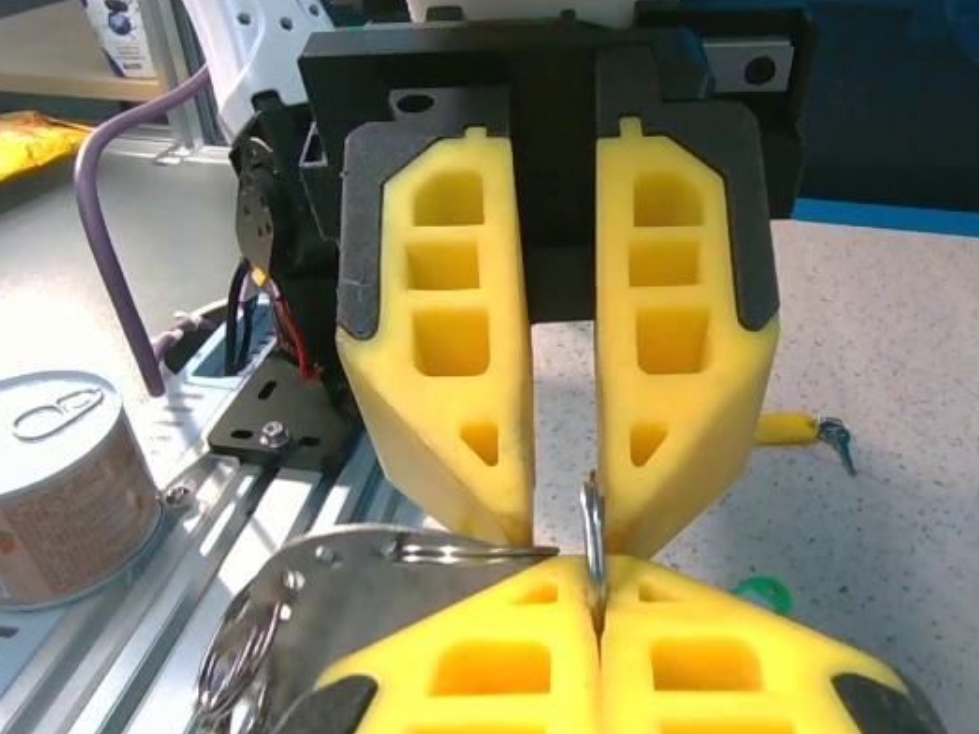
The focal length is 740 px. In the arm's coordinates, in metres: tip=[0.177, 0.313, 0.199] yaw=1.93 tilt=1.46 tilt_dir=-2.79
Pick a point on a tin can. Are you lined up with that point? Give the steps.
Tin can: pixel (73, 495)
Spot straight below the gripper: (601, 596)
Offset right in the image ≈ -0.186 m
Offset up in the image ≈ 0.133 m
Image right, in the arm's axes = (cos(yaw), sin(yaw)) = (cos(1.93), sin(1.93)) = (-0.352, 0.936)
Image up, in the arm's axes = (-sin(yaw), cos(yaw)) = (-0.936, -0.352)
Move = offset right * image right + offset up * image up = -0.186 * (-0.352, 0.936) + 0.133 * (-0.936, -0.352) = (-0.059, -0.221) m
Goal = tip + move = (0.177, 0.313) + (-0.059, -0.221) = (0.118, 0.092) m
Length of the move = sqrt((-0.059)^2 + (-0.221)^2) = 0.229 m
Lined up (within 0.02 m)? 0.229 >= 0.02, so no
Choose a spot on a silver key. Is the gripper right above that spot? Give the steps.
Silver key: pixel (835, 433)
Spot straight below the gripper: (601, 596)
Offset right in the image ≈ 0.146 m
Offset up in the image ≈ 0.251 m
Image right, in the arm's axes = (cos(yaw), sin(yaw)) = (cos(1.93), sin(1.93)) = (-0.352, 0.936)
Image up, in the arm's axes = (-sin(yaw), cos(yaw)) = (-0.936, -0.352)
Move = offset right * image right + offset up * image up = 0.146 * (-0.352, 0.936) + 0.251 * (-0.936, -0.352) = (-0.286, 0.048) m
Goal = tip + move = (0.177, 0.313) + (-0.286, 0.048) = (-0.109, 0.361) m
Length of the move = sqrt((-0.286)^2 + 0.048^2) = 0.290 m
Lined up (within 0.02 m)? 0.290 >= 0.02, so no
